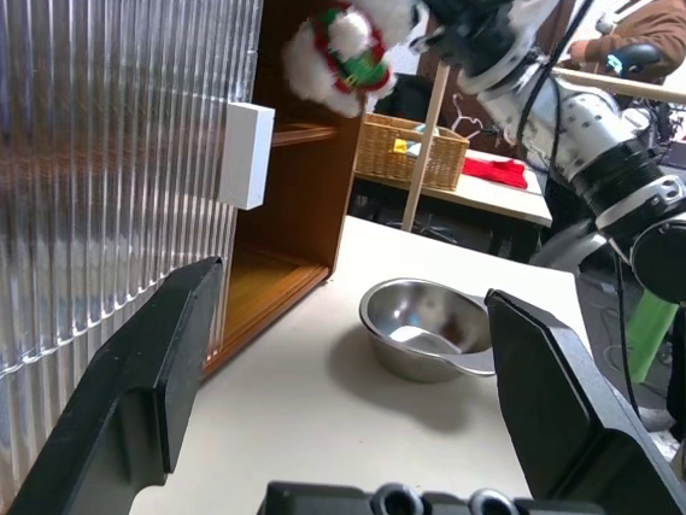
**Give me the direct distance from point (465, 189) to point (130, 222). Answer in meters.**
0.950

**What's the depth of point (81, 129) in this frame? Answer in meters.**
0.175

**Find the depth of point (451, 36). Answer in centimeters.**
36.3

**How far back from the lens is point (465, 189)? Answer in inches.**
42.4

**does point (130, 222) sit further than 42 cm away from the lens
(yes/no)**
No.

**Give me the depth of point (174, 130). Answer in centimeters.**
22.4

